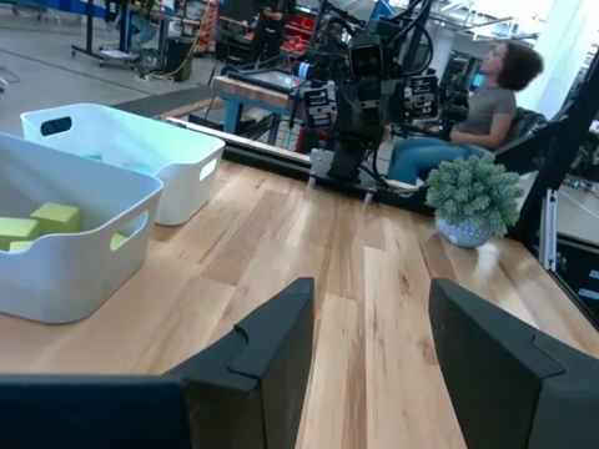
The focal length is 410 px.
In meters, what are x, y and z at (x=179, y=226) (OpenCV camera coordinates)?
(-0.141, 0.002, 0.497)

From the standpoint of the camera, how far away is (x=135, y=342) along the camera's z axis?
12.49 inches

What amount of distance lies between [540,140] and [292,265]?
1.716 feet

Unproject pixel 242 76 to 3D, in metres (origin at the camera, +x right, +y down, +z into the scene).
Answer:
(-0.259, -0.689, 1.922)

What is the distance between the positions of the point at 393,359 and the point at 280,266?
0.17 metres

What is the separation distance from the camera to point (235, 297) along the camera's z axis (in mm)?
395

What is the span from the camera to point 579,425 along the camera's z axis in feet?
0.16

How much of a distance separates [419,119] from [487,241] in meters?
0.28

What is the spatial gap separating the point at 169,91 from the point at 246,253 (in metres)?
4.76

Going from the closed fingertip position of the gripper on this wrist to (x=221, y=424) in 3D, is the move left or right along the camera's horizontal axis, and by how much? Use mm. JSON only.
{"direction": "left", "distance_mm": 29}

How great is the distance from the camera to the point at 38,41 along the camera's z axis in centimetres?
533.5

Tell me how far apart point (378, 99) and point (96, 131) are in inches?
15.23

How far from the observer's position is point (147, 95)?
460.3 cm

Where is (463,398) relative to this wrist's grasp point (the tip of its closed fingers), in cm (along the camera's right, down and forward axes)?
(1.3, 1.7, -2.6)

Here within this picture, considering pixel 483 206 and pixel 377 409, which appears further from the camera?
pixel 483 206

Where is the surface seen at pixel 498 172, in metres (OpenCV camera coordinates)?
(0.304, -0.079, 0.588)

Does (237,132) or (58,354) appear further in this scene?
(237,132)

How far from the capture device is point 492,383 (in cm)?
7.0

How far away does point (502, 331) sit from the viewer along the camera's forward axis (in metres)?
0.07

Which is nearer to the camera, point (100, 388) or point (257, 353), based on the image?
point (100, 388)

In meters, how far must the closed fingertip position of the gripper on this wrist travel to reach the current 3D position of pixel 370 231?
0.51

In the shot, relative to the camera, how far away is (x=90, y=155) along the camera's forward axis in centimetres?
56.1

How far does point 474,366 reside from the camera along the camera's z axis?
0.254ft

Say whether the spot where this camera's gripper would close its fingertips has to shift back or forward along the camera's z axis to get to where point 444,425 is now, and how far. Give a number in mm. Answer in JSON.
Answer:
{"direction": "forward", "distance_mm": 193}

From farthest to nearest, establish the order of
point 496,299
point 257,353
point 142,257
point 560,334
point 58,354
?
point 496,299 → point 560,334 → point 142,257 → point 58,354 → point 257,353

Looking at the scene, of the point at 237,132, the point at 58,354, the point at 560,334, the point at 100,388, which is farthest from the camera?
the point at 237,132

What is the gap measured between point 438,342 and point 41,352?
0.29 meters
